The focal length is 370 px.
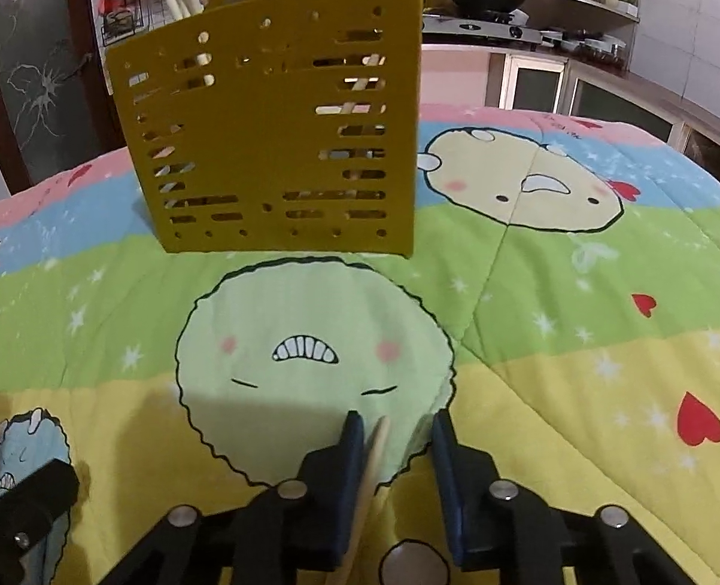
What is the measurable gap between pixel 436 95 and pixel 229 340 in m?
1.239

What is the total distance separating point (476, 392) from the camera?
4.92 inches

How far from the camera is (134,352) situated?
14.8 cm

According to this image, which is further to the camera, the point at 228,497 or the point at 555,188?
the point at 555,188

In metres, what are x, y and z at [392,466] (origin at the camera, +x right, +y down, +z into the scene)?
(0.010, 0.056, 0.109)

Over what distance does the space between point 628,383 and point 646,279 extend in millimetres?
71

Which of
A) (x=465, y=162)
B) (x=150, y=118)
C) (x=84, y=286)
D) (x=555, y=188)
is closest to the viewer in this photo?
(x=150, y=118)

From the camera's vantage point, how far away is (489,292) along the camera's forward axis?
159mm

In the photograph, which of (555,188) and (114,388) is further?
(555,188)

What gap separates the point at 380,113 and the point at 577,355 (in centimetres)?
12.8

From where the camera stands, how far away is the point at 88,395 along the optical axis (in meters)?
0.132

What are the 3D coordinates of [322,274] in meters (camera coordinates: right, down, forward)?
(-0.018, -0.009, 0.174)

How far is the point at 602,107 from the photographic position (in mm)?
1039

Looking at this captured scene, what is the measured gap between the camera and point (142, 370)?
0.140m

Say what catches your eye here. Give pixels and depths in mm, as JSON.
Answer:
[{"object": "holder", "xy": [275, 136], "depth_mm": 152}, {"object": "quilted cloth", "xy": [574, 315], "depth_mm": 142}]

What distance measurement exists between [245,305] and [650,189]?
30.3cm

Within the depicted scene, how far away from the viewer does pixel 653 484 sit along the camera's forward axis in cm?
8.5

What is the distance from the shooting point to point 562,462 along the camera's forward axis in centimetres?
10.1
